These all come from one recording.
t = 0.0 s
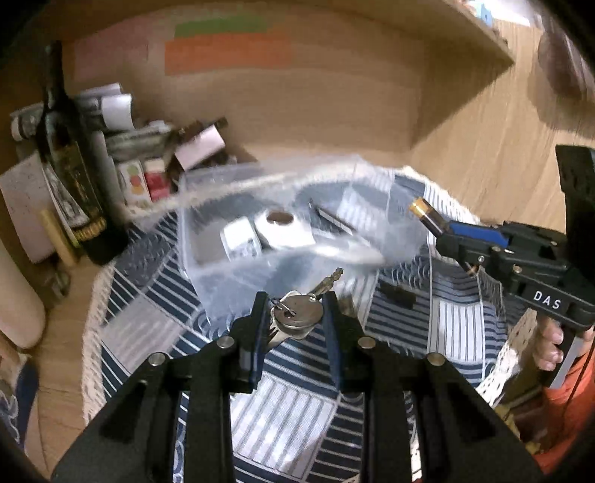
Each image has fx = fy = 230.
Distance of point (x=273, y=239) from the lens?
It's roughly 24.8 cm from the lens.
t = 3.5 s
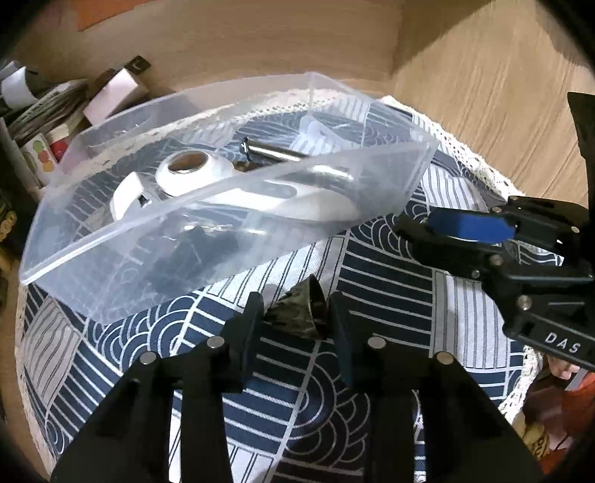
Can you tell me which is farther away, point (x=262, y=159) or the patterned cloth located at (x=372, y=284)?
Point (x=262, y=159) is the farther one.
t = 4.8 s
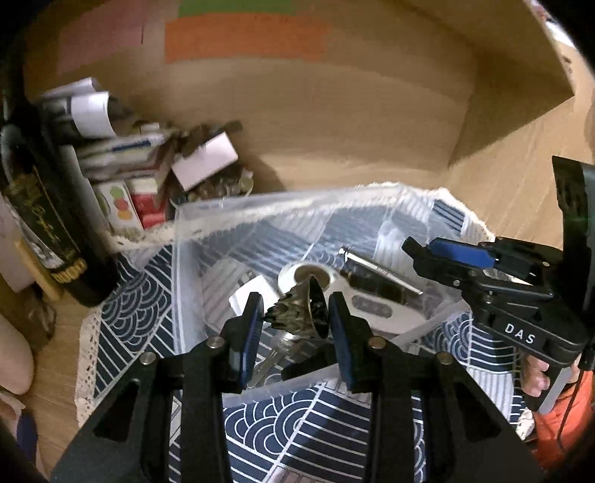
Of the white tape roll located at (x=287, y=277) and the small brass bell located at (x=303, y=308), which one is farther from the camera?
That would be the white tape roll.
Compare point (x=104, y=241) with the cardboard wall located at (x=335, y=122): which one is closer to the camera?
That's point (x=104, y=241).
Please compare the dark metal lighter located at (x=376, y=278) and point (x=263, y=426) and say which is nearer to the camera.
Point (x=263, y=426), it seems.
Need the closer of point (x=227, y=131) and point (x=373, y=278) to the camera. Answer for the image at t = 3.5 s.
Point (x=373, y=278), it seems.
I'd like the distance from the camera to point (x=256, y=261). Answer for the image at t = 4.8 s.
24.2 cm from the camera.
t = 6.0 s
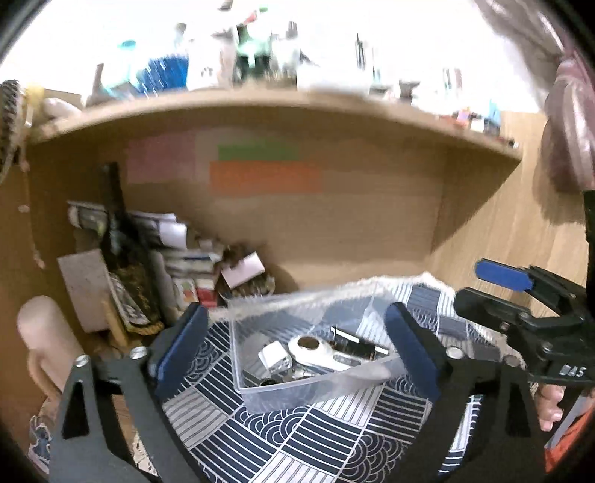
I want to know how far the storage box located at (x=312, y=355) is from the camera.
Somewhere near 28.6 cm.
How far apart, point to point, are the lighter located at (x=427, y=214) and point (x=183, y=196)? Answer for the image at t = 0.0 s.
~22.2 cm
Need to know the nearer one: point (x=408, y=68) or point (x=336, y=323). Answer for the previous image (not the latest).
I'd say point (x=336, y=323).
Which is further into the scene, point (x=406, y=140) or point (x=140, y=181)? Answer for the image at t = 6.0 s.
I think point (x=406, y=140).
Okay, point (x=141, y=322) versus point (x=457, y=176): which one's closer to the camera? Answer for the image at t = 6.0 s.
The closer one is point (x=141, y=322).
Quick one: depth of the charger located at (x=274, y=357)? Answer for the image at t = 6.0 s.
Maybe 27.6 cm.
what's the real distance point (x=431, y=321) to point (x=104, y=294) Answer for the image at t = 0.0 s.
Estimated: 36.4 cm.
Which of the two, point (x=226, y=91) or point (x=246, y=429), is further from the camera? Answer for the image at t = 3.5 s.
That would be point (x=226, y=91).
